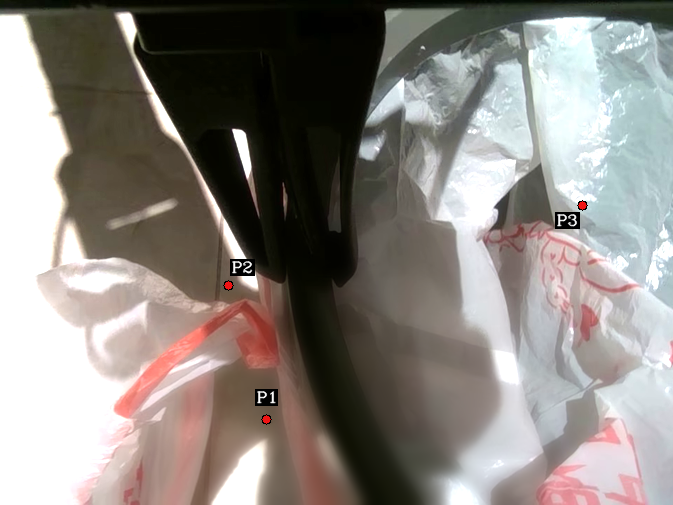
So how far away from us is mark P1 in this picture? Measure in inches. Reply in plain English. It's about 13.6 inches away.
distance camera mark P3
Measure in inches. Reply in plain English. Depth: 7.3 inches.
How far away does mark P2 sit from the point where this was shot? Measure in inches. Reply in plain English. Close to 15.5 inches.
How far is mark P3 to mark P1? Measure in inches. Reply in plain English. Roughly 10.5 inches in a straight line.
